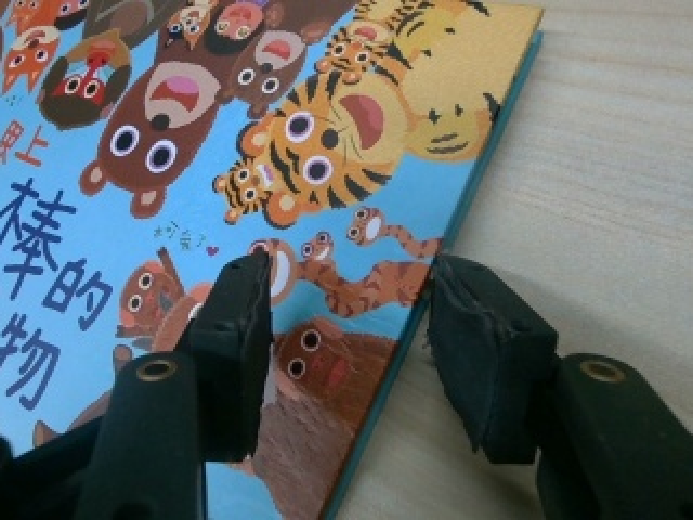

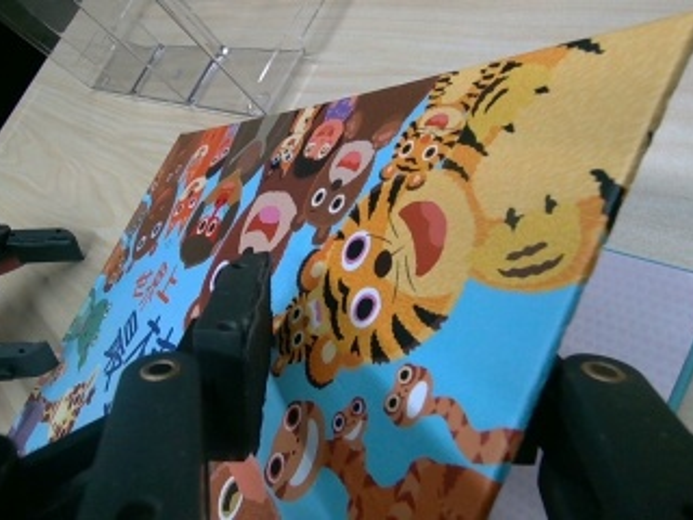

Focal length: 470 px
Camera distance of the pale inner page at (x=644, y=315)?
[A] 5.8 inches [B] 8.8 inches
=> [A] 5.8 inches
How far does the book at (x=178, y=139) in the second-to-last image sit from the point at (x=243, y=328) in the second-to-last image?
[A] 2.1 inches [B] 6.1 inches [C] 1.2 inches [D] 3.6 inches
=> [D] 3.6 inches
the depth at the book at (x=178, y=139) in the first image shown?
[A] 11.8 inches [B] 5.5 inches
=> [B] 5.5 inches
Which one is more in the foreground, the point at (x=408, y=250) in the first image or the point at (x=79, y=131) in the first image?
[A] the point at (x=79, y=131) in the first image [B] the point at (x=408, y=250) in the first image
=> [B] the point at (x=408, y=250) in the first image
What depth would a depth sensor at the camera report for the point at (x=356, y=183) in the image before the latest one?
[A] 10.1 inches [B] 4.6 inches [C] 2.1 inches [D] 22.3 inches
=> [B] 4.6 inches
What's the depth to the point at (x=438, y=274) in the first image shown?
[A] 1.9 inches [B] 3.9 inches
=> [B] 3.9 inches
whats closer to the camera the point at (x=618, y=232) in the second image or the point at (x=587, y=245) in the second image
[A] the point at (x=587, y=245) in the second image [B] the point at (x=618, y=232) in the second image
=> [A] the point at (x=587, y=245) in the second image
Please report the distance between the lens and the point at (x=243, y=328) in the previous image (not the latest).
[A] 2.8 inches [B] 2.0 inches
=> [A] 2.8 inches
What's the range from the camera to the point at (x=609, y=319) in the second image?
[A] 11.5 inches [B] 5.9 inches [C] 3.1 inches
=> [B] 5.9 inches
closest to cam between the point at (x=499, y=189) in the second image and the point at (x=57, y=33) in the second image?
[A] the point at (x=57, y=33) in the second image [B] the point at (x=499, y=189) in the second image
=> [B] the point at (x=499, y=189) in the second image
